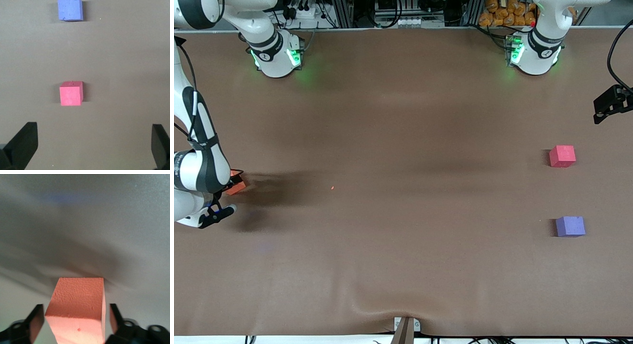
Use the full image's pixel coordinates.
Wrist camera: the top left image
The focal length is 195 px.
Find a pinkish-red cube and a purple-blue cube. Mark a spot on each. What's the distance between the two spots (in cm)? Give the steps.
Pinkish-red cube: at (71, 93), depth ≈ 57.5 cm
Purple-blue cube: at (69, 8), depth ≈ 53.3 cm
Offset across the image ≈ 23.9 cm
Depth offset = 57.5 - 53.3 = 4.2 cm
Total distance = √(offset across the image² + depth offset²) = √(23.9² + 4.2²) = 24.3 cm
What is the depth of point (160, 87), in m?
0.63
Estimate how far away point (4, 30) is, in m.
0.60
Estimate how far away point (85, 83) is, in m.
0.63
